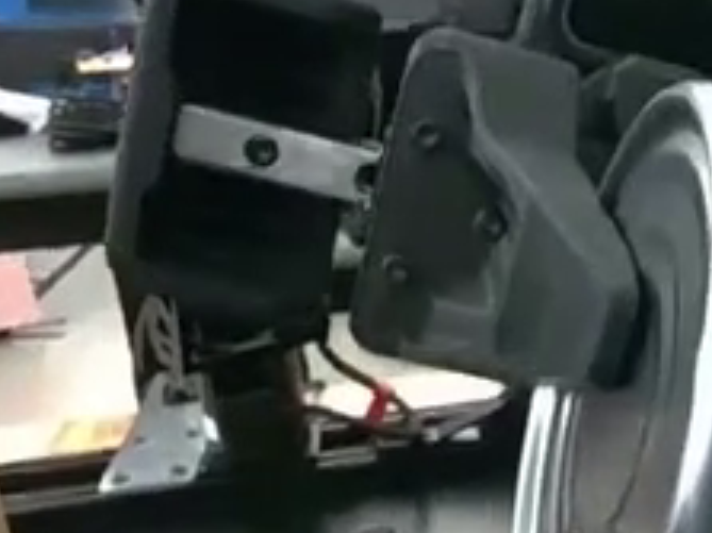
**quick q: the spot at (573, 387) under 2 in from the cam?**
no

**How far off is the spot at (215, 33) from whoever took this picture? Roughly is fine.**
roughly 8 in

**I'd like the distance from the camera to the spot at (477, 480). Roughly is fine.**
roughly 22 in

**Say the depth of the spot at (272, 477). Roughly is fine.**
roughly 23 in

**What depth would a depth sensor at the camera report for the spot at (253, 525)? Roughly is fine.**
roughly 22 in

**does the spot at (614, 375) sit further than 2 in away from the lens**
yes

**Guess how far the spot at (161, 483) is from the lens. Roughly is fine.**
roughly 23 in

